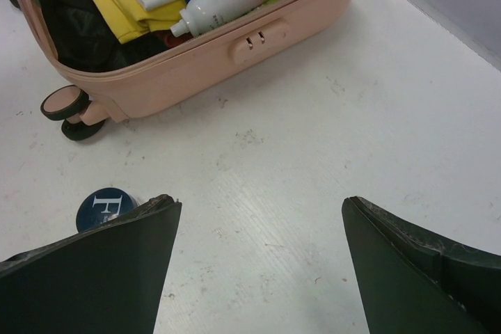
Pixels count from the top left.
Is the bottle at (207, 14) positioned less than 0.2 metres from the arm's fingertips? no
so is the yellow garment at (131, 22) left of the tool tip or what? yes
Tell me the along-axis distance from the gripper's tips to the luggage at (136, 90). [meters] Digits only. 0.188
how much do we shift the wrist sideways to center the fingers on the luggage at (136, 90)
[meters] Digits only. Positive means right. -0.136
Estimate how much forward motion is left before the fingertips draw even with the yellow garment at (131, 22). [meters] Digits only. 0.298
